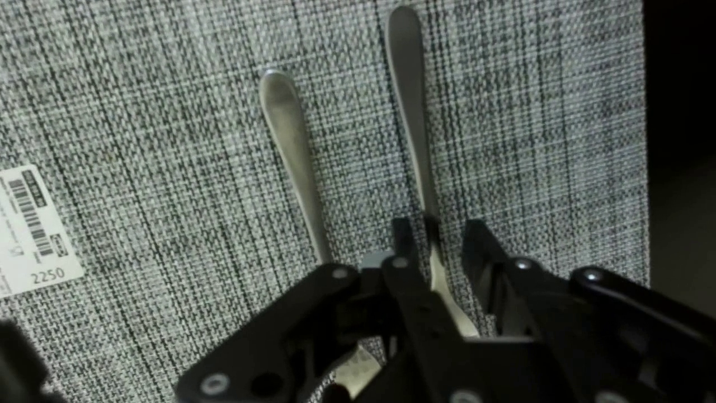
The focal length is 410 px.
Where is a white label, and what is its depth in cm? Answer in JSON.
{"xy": [38, 258], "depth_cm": 15.1}
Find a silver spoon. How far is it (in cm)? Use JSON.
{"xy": [404, 38], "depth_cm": 14.8}
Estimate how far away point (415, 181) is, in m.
0.162
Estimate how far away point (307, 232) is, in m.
0.162
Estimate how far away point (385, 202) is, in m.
0.163
